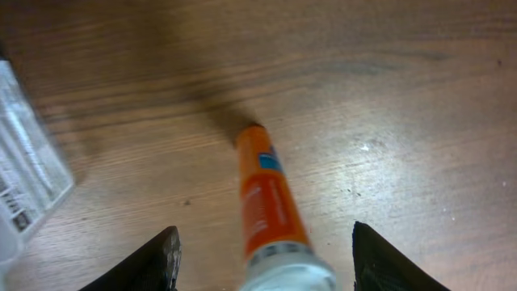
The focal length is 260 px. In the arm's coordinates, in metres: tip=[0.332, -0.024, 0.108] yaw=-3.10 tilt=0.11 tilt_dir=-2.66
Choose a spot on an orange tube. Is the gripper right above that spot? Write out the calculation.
Orange tube: at (271, 221)
Where the gripper would land: (255, 240)
Error right in the picture ≈ 0.007 m
Error up in the picture ≈ 0.004 m
Picture right, in the arm's axes = (cos(yaw), sin(yaw)) = (cos(-3.10), sin(-3.10)) = (-0.999, -0.042)
Picture up, in the arm's axes = (-sin(yaw), cos(yaw)) = (0.042, -0.999)
Move = error right × picture right + error up × picture up = 0.007 × (-0.999, -0.042) + 0.004 × (0.042, -0.999) = (-0.007, -0.004) m
Goal = tip + move = (0.332, -0.024) + (-0.007, -0.004) = (0.325, -0.028) m
Length of the move = √((-0.007)² + (-0.004)²) = 0.008 m
Lined up (within 0.02 m)? 0.008 < 0.02, so yes
